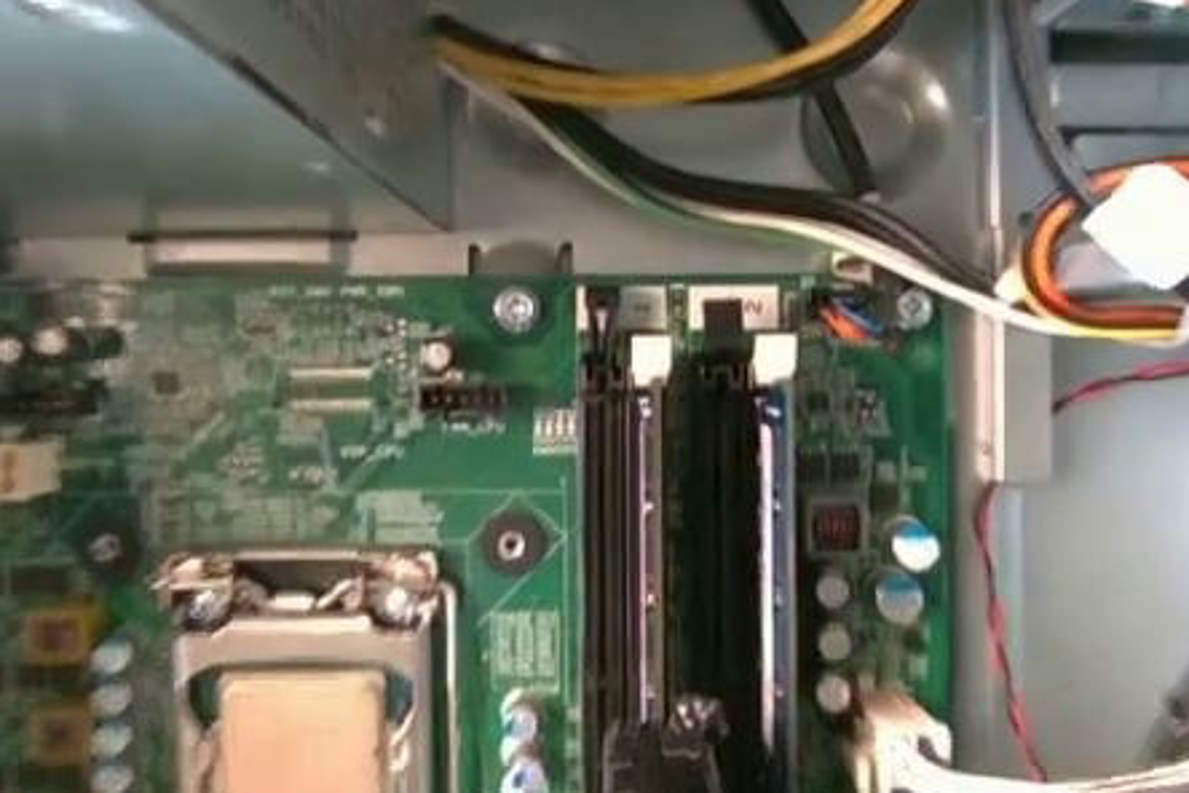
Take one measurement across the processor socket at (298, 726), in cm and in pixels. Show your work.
Actual size ≈ 5.0 cm
Edges: (177, 735), (455, 716)
Size in pixels = sqrt((455 - 177)^2 + (735 - 716)^2) = 279 px
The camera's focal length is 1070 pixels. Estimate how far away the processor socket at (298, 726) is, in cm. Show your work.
Depth = focal length * actual size / size in pixels = 1070 * 5.0 / 279 = 19.2 cm
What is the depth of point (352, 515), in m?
0.195
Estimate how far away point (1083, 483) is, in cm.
20.8
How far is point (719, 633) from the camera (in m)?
0.176
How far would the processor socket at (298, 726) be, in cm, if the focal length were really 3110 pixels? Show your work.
Depth = focal length * actual size / size in pixels = 3110 * 5.0 / 279 = 55.7 cm
